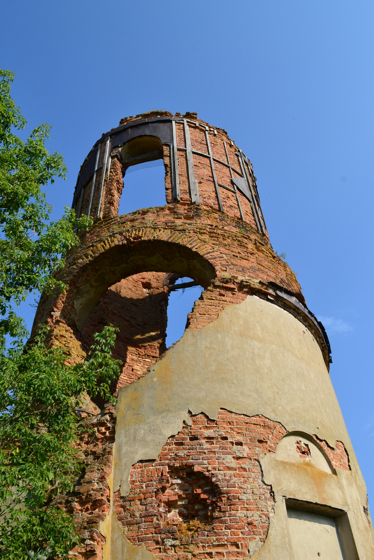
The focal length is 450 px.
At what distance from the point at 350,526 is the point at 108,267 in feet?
18.3

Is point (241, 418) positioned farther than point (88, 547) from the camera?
Yes

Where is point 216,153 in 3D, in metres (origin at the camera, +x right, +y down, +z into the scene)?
(0.71, -3.05, 10.94)

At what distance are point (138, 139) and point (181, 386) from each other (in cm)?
716

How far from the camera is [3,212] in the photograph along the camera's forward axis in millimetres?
6207

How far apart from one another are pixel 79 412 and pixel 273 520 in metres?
3.11

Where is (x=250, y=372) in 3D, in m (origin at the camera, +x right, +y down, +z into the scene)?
(0.87, 1.29, 6.27)

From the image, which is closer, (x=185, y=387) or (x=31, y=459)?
(x=31, y=459)

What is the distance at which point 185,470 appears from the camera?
5316mm

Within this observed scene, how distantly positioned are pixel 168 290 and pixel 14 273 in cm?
687

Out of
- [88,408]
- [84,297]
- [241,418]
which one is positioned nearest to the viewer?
[241,418]

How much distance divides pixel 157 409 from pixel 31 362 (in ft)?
5.48

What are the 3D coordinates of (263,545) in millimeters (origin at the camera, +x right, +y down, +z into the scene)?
(817, 2854, 4867)

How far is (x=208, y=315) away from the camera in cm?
679

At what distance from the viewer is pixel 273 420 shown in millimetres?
5941

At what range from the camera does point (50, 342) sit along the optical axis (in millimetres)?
7414

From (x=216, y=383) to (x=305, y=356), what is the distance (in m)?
2.02

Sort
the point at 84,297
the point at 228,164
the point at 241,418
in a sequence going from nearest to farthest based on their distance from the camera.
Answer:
the point at 241,418
the point at 84,297
the point at 228,164

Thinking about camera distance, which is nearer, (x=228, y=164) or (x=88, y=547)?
(x=88, y=547)

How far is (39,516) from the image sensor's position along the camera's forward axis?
17.3 feet

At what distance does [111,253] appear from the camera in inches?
328

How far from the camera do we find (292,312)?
7.86m

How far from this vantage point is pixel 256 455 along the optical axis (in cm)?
551
